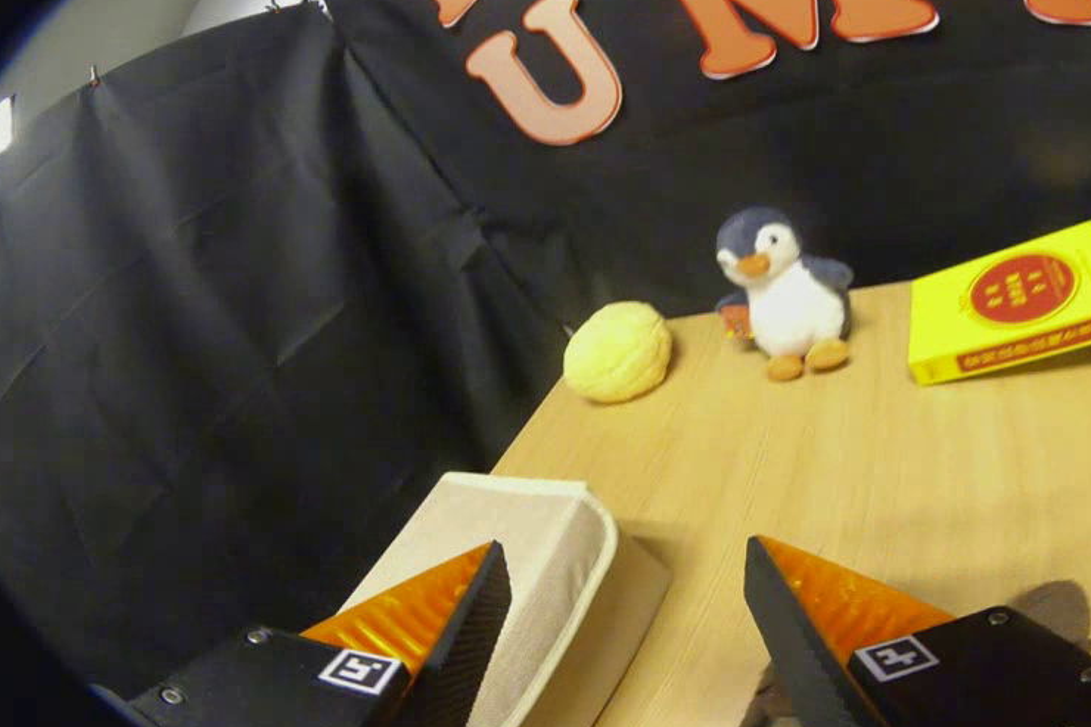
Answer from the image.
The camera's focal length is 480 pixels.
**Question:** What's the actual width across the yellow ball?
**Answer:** 15 centimeters.

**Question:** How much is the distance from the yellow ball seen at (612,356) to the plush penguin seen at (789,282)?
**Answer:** 26 centimeters.

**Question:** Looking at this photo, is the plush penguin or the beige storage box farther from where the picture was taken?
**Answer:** The plush penguin.

